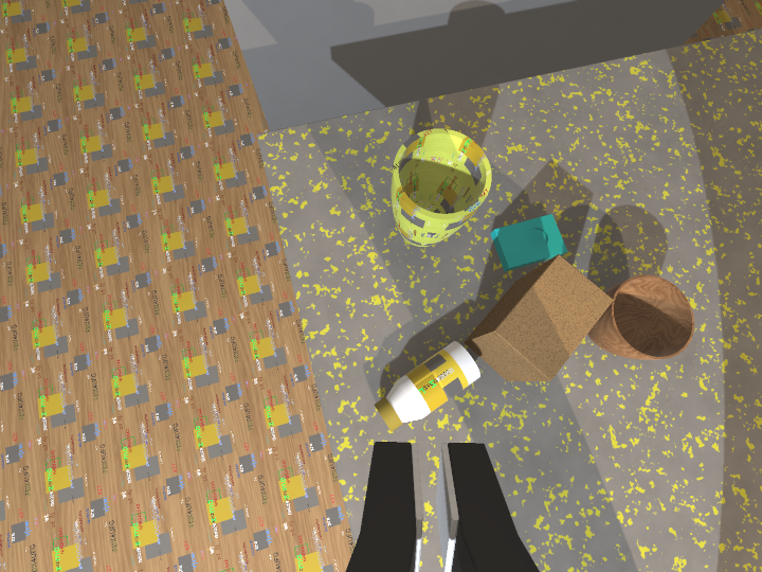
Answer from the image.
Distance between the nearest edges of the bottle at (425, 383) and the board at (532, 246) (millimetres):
102 mm
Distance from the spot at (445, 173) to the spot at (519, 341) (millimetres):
182 mm
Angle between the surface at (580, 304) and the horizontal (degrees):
0°
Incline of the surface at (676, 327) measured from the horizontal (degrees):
86°
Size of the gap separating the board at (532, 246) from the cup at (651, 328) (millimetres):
56 mm
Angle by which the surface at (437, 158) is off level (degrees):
85°
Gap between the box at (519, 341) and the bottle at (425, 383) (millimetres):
13 mm
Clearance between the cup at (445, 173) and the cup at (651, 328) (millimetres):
151 mm
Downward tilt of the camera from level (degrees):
76°
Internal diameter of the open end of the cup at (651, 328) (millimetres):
75 mm
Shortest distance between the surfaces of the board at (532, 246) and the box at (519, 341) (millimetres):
13 mm
